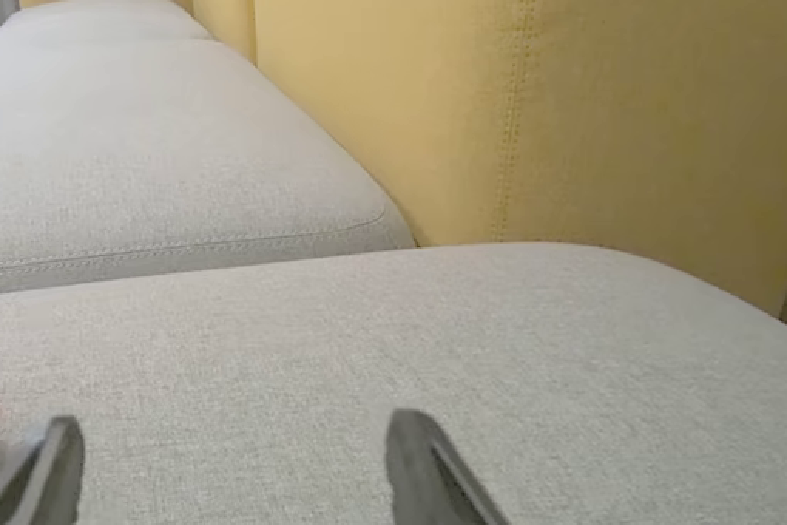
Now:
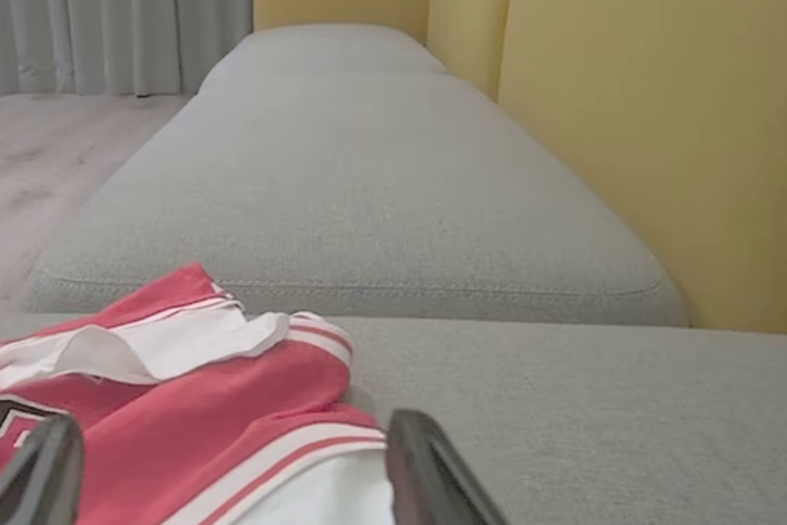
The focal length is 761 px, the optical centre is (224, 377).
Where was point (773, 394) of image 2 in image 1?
[445, 295]
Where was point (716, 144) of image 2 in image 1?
[416, 79]
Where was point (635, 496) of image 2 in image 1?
[310, 403]
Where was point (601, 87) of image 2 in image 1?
[329, 37]
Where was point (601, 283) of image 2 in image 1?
[331, 219]
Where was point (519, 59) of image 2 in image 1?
[267, 17]
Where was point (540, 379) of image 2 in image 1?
[245, 313]
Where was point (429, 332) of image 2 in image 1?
[151, 286]
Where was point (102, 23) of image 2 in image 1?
out of view
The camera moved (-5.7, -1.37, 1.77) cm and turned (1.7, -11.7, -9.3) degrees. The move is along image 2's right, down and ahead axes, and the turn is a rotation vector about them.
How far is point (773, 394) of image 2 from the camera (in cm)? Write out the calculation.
Same point in image 1: (445, 295)
Lens distortion: too large to triangulate
Estimated depth ≈ 35.1 cm
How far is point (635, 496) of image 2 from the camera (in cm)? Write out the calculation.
Same point in image 1: (310, 403)
Lens distortion: small
Corrected for the turn = (310, 403) rotated by (-1.7, 11.7, 9.3) degrees = (465, 455)
Parallax in x = 465 - 635 = -170 px
Pixels from centre = 465 - 224 = 241 px
Depth = (focal length · move right - pixels from centre · move ahead) / parallax = (761 · (-5.7) - 241 · 1.77) / (-170) = (-4337.7 - 426.57) / (-170) = -4764.27 / (-170) = 28.0 cm
